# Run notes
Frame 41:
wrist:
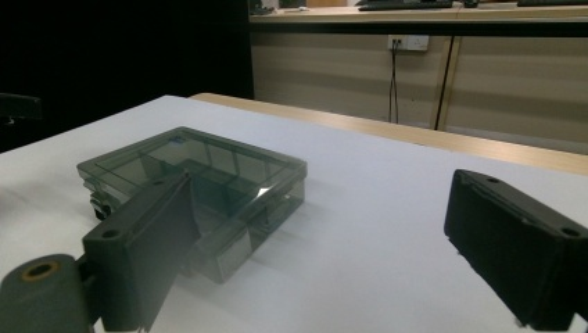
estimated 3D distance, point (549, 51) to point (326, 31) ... 89.3 centimeters
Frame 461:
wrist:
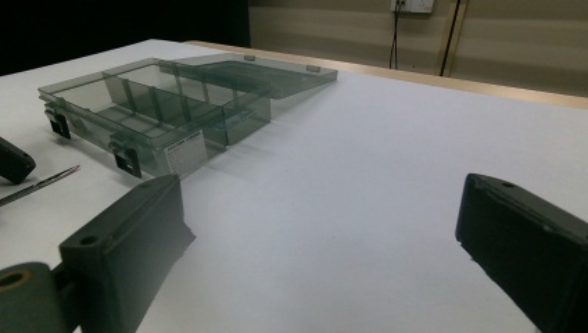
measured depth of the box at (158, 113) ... 30.7 centimeters
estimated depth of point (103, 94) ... 34.4 centimeters
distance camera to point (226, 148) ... 26.6 centimeters
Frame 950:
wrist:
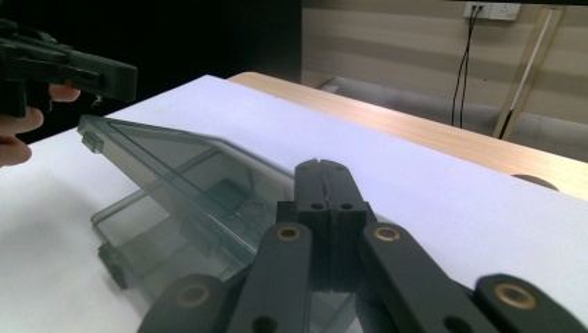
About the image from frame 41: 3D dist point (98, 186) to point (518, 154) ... 51.3 centimeters
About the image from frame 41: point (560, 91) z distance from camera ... 122.4 centimeters
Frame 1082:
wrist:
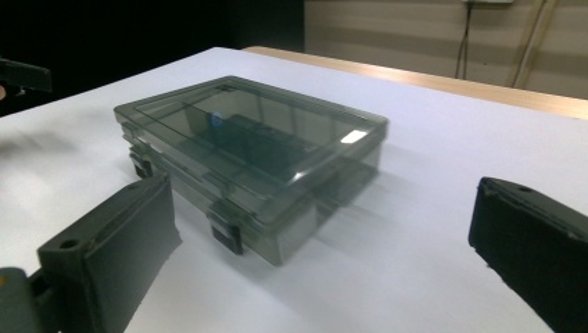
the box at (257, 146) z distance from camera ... 25.2 centimeters
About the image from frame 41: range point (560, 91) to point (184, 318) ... 160.2 centimeters
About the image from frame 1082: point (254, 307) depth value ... 16.8 centimeters
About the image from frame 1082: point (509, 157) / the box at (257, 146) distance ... 21.4 centimeters
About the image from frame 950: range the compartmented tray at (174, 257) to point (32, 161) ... 29.0 centimeters
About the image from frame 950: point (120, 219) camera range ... 25.1 centimeters
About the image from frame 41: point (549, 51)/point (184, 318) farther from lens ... Point (549, 51)
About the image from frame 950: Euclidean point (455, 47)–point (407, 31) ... 21.2 centimeters
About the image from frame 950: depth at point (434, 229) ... 25.7 centimeters
